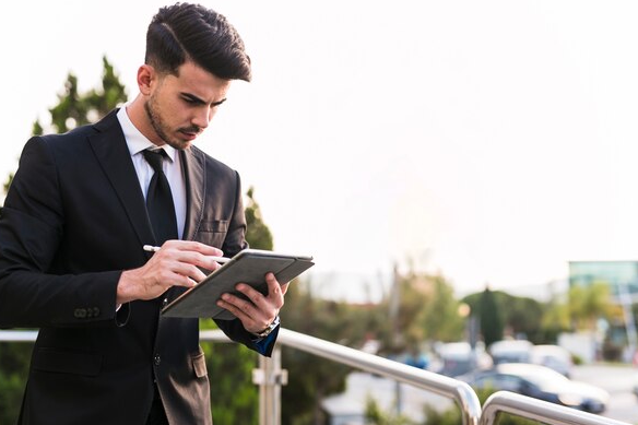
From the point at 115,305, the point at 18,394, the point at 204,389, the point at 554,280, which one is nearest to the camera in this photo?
the point at 115,305

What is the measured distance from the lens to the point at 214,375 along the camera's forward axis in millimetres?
5785

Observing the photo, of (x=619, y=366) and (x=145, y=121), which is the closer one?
(x=145, y=121)

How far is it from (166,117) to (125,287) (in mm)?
375

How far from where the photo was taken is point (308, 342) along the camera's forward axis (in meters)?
2.85

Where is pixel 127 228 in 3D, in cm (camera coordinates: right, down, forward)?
(-36, 3, 163)

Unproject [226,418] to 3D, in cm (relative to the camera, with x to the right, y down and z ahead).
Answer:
(-57, 128, 542)

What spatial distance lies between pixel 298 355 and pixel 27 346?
16.7 meters

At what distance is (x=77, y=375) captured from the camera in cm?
160

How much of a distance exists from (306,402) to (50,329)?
63.3ft

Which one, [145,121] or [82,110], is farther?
[82,110]

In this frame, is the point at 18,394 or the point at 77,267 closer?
the point at 77,267

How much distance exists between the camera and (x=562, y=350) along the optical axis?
65.2m

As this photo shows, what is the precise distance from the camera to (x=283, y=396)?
21552 mm

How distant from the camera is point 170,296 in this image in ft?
5.56

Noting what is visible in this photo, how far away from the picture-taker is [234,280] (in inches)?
59.6

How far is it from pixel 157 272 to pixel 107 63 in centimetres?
567

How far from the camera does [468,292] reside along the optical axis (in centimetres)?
6183

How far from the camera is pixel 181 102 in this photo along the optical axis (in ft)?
5.58

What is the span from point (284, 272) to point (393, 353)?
3657 cm

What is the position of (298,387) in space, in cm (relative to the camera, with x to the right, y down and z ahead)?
(-46, 398, 1993)

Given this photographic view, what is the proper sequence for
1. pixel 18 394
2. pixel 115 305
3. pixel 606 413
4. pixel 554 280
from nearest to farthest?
pixel 115 305, pixel 18 394, pixel 606 413, pixel 554 280

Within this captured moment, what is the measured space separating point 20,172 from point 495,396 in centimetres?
108
